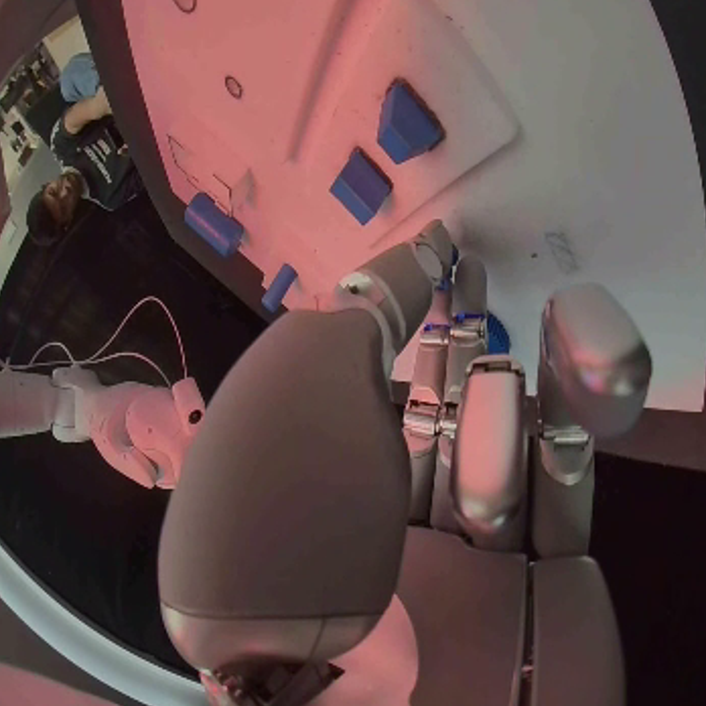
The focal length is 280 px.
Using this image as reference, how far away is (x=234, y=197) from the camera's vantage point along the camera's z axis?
0.20 m

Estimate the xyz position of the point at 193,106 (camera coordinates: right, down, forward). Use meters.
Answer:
(-0.112, -0.135, 0.147)

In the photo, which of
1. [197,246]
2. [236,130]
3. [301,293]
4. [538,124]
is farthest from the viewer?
[197,246]

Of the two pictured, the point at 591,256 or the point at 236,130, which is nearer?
the point at 591,256

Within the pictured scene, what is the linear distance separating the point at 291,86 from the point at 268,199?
111 millimetres

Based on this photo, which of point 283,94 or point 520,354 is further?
point 520,354

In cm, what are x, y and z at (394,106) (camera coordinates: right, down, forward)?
(1.2, -6.4, 7.6)

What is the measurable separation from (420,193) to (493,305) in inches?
2.92

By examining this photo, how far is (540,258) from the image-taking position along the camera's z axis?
0.11 meters

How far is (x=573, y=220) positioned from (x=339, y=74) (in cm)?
10.6

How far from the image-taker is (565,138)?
63mm

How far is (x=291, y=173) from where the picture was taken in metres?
0.17

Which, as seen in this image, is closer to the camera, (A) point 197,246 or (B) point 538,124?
(B) point 538,124

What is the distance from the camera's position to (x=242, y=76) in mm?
109

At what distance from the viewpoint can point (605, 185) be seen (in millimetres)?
63

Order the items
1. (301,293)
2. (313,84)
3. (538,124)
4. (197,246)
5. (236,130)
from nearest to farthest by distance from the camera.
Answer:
1. (538,124)
2. (313,84)
3. (236,130)
4. (301,293)
5. (197,246)

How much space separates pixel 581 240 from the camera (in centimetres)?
8.5

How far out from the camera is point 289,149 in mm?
139

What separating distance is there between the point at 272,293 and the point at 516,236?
20.4cm

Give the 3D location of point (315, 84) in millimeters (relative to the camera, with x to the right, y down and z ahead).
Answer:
(-18, -94, 100)

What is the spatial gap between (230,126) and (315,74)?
8.8 centimetres

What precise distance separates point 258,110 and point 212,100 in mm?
43

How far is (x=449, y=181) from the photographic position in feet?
0.32
